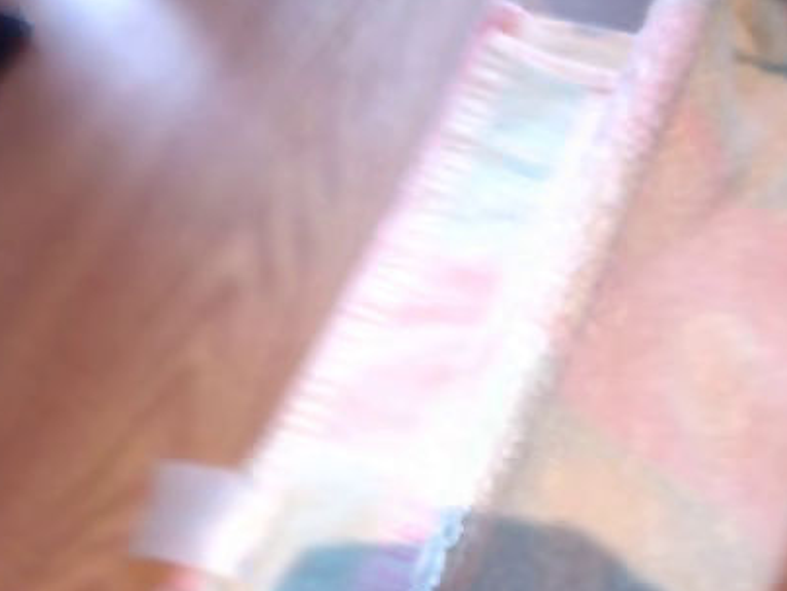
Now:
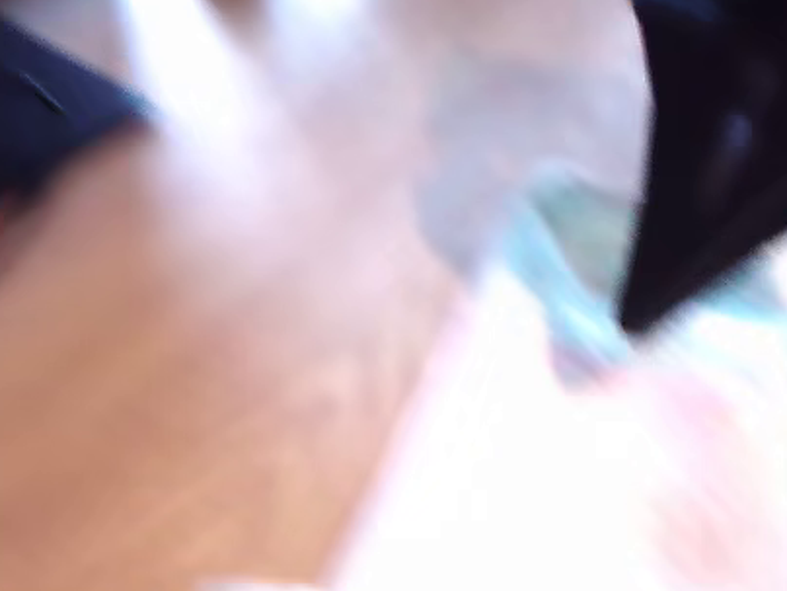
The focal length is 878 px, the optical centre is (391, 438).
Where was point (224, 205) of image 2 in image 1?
[110, 104]
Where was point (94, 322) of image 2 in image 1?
[12, 266]
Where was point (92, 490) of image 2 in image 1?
[35, 429]
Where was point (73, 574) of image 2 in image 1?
[32, 509]
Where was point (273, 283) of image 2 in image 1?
[165, 175]
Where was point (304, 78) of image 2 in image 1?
out of view
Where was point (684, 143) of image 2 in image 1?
out of view
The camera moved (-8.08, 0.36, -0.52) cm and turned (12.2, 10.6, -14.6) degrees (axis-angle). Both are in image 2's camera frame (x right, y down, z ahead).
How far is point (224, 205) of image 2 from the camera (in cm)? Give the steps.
Same point in image 1: (110, 104)
Lens distortion: small
Without the rotation = (110, 104) rotated by (-12.2, -10.6, 14.6) degrees = (18, 209)
Parallax in x = 18 - 224 = -206 px
Pixels from centre = 18 - 391 = -373 px
Depth = (focal length · move right - pixels from centre · move ahead) / parallax = (878 · (-8.08) - (-373) · (-0.52)) / (-206) = (-7094.24 - 193.96) / (-206) = -7288.2 / (-206) = 35.4 cm
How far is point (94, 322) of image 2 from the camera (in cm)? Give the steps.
Same point in image 1: (12, 266)
Lens distortion: small
Without the rotation = (12, 266) rotated by (-12.2, -10.6, 14.6) degrees = (-144, 329)
Parallax in x = -144 - 94 = -238 px
Pixels from centre = -144 - 391 = -535 px
Depth = (focal length · move right - pixels from centre · move ahead) / parallax = (878 · (-8.08) - (-535) · (-0.52)) / (-238) = (-7094.24 - 278.2) / (-238) = -7372.44 / (-238) = 31.0 cm
